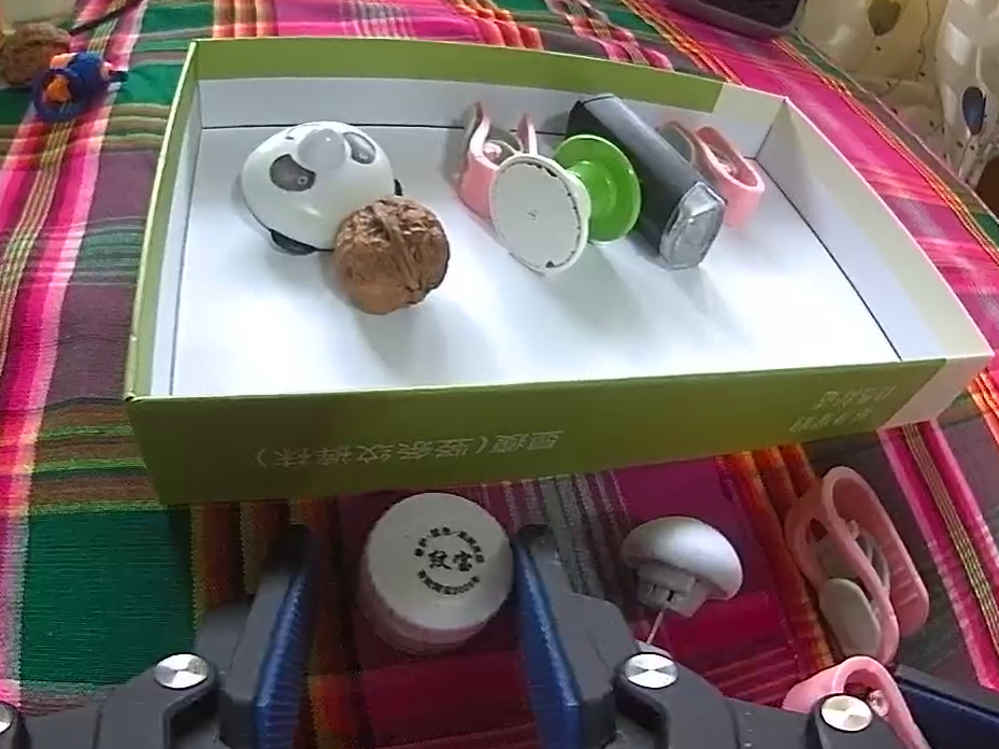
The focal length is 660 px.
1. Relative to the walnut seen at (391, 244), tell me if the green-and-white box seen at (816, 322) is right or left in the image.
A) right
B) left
A) right
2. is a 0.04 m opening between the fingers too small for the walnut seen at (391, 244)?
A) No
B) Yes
A) No
